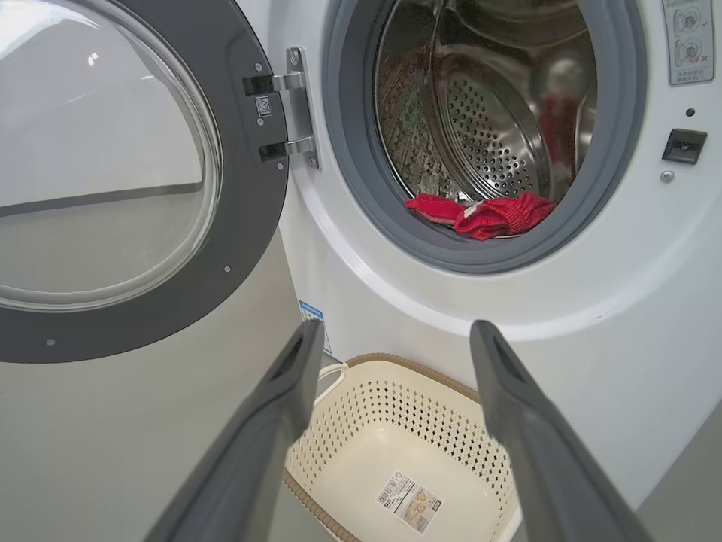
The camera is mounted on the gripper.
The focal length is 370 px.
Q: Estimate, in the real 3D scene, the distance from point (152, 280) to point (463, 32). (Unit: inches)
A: approximately 22.6 in
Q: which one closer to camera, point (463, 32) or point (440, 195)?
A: point (463, 32)
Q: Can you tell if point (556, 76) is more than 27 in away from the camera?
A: no
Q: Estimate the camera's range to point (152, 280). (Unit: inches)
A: approximately 16.8 in
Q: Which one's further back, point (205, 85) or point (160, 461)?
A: point (160, 461)
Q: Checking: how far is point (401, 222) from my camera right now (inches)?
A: approximately 18.4 in
